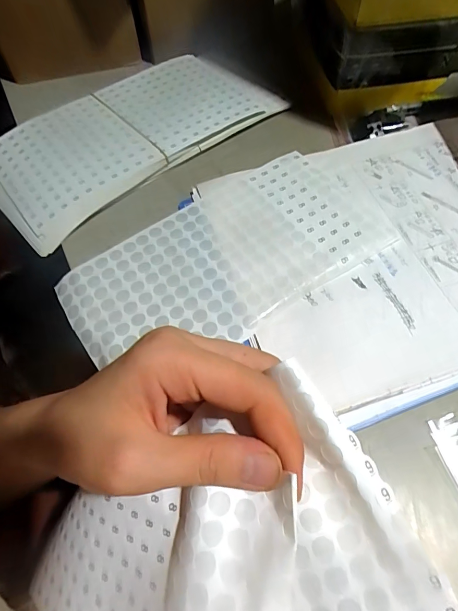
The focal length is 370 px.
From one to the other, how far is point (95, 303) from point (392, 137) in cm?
28.7

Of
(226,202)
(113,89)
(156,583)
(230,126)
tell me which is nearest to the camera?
(156,583)

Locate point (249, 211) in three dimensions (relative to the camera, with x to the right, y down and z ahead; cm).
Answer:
(1.5, -7.2, 28.8)

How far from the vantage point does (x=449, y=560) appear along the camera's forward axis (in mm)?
188

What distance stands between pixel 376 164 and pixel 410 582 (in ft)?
0.940

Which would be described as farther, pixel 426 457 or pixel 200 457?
pixel 426 457

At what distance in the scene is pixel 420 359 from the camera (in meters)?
0.229

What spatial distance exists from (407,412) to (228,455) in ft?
0.397

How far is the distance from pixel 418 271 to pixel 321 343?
8.9 cm

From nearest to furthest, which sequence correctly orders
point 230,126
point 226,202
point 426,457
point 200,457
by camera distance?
point 200,457 → point 426,457 → point 226,202 → point 230,126

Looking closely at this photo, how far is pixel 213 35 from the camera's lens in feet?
1.440

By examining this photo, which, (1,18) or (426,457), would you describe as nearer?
(426,457)

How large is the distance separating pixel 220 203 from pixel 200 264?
0.198ft

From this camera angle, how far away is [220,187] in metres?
0.309

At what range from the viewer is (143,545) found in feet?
0.631

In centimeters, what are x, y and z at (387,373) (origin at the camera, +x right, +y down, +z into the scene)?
(9.6, 4.1, 22.5)

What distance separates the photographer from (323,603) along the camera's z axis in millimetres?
159

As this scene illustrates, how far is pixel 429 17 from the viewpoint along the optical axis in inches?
11.32

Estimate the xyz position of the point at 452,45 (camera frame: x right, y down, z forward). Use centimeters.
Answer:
(18.4, -21.5, 30.9)

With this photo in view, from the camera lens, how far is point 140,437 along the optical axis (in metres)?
0.153

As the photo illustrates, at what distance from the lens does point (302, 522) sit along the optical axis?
16.7 cm

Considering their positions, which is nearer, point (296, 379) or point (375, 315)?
point (296, 379)

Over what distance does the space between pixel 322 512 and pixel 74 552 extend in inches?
6.00
